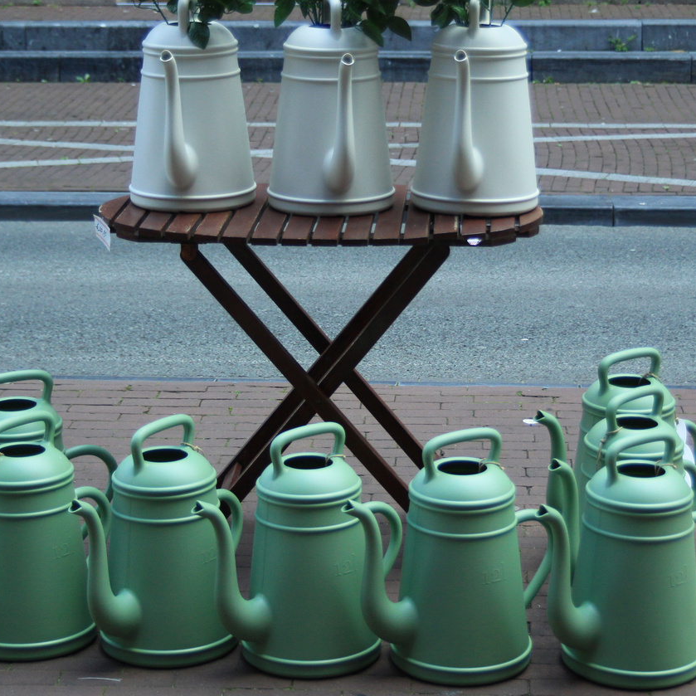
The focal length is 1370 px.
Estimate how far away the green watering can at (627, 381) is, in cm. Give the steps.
Opposite edges: (579, 424), (675, 400)
Real size ≈ 30.1 cm
Size in pixels = √((675 - 579)² + (424 - 400)²) = 99 px
Depth = focal length × real size / size in pixels = 1370 × 30.1 / 99 = 416.5 cm
